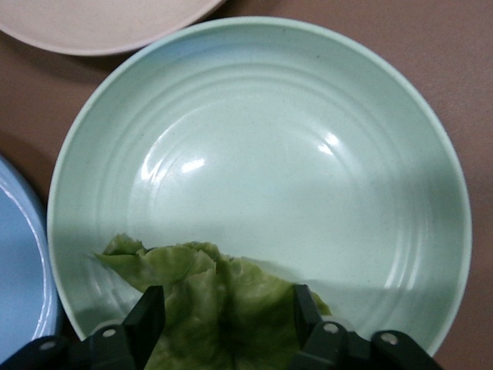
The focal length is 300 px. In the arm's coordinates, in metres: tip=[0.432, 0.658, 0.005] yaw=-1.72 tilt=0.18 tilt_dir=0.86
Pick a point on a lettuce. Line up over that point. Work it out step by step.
Lettuce: pixel (219, 301)
Where the gripper would land: (228, 294)
Gap right in the picture ≈ 0.000 m
Gap up in the picture ≈ 0.003 m
Picture right, in the arm's axes = (cos(yaw), sin(yaw)) = (cos(-1.72), sin(-1.72)) = (-0.149, -0.989)
Picture up, in the arm's axes = (-sin(yaw), cos(yaw)) = (0.989, -0.149)
Move = gap right × picture right + gap up × picture up = 0.000 × (-0.149, -0.989) + 0.003 × (0.989, -0.149) = (0.003, 0.000) m
Goal = tip + move = (0.432, 0.658) + (0.003, 0.000) = (0.435, 0.658) m
Length of the move = √(0.003² + 0.000²) = 0.003 m
Lined up before moving (within 0.02 m)? 0.003 < 0.02, so yes
